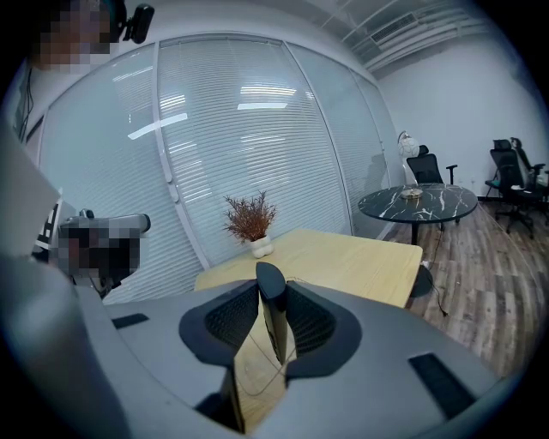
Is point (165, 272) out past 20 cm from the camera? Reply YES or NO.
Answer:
YES
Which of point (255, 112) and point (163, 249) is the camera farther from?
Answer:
Point (255, 112)
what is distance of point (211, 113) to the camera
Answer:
Around 54.7 cm
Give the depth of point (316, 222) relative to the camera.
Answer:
Around 86.9 cm
